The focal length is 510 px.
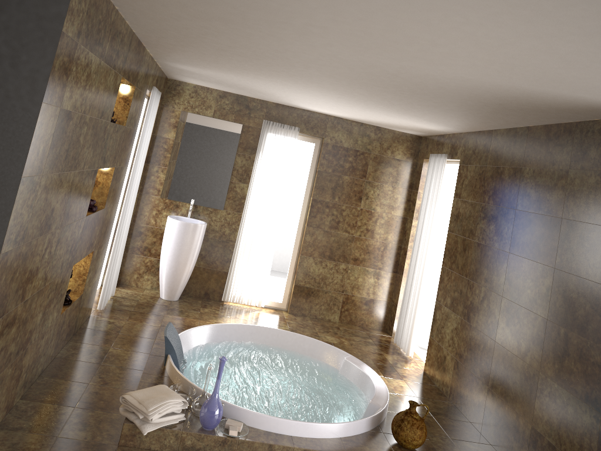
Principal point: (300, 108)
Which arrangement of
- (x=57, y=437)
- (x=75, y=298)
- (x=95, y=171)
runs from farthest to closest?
(x=75, y=298) > (x=95, y=171) > (x=57, y=437)

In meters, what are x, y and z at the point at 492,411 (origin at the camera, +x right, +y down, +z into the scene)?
(1.49, 2.35, 3.94)

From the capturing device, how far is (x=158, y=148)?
616 centimetres

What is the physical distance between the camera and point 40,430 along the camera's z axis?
2.86 metres

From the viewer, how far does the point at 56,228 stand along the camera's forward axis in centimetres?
308

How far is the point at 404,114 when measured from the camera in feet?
16.8

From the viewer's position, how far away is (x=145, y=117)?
16.9ft

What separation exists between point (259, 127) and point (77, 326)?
2956 mm

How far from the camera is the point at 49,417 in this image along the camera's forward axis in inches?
118

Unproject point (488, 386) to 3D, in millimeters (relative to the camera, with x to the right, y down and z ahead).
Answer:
(1502, 2226, 4064)

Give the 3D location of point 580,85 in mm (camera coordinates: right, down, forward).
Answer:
(1540, -128, 2788)

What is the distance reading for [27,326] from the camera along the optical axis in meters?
2.95

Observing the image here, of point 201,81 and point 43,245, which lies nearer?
point 43,245

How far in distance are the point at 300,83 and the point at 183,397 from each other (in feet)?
8.58

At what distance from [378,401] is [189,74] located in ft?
11.8

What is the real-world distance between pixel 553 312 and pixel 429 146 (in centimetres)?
296

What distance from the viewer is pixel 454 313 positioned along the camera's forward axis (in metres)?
4.84

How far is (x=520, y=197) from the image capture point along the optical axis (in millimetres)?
4203

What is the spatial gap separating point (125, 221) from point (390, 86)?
10.1ft

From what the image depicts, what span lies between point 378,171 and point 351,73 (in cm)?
307

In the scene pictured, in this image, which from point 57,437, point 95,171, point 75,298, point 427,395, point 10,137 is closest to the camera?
point 10,137

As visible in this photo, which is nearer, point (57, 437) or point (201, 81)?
point (57, 437)

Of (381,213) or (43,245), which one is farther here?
(381,213)
